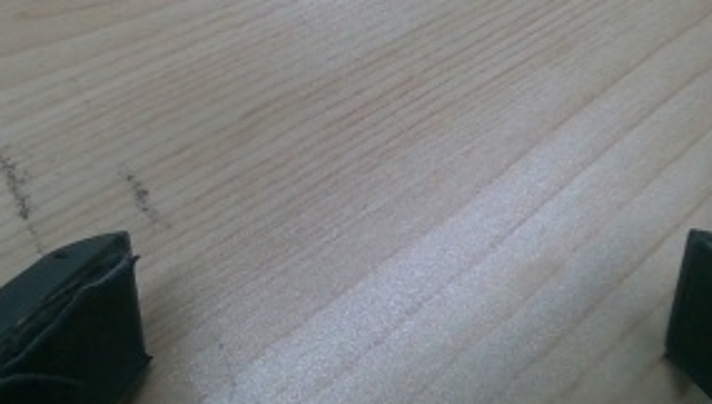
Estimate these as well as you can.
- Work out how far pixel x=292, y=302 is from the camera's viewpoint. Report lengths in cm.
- About 10.0cm
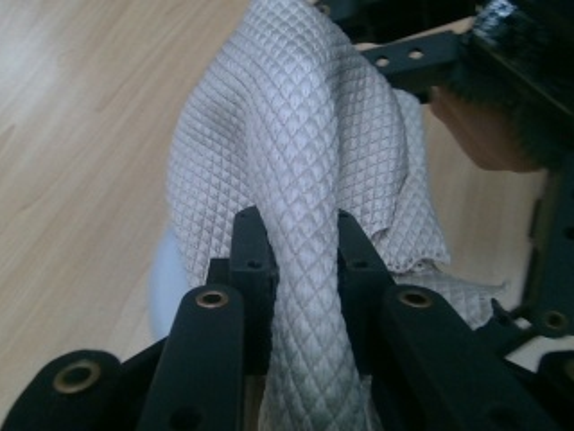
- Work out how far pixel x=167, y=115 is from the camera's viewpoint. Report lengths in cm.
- About 28.5cm
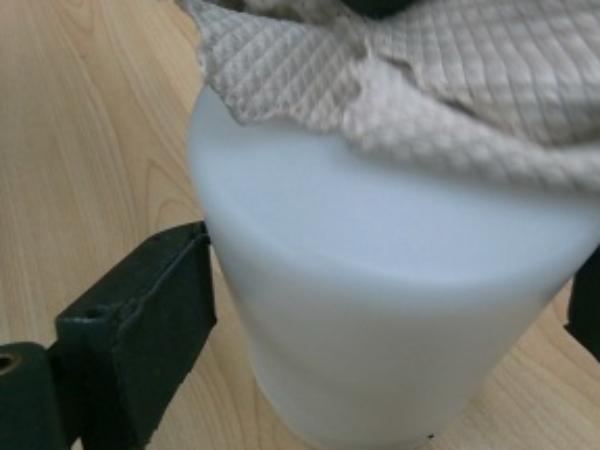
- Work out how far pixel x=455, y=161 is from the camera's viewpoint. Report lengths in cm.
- About 6.2cm
